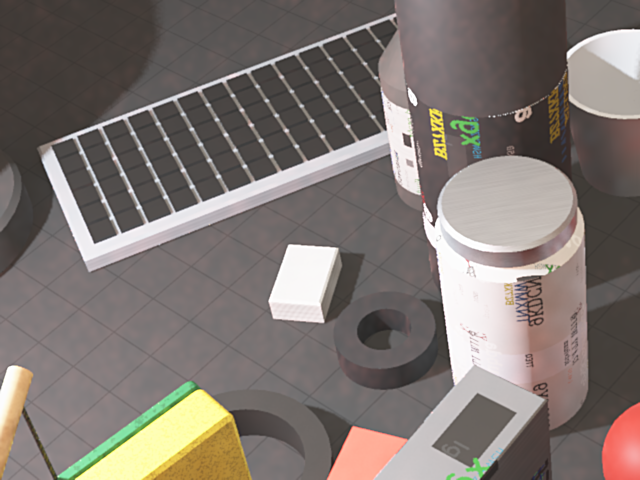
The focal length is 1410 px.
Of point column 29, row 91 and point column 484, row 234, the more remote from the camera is point column 29, row 91.
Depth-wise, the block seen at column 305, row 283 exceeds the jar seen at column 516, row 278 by seventeen centimetres.
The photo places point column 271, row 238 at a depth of ninety-two centimetres.
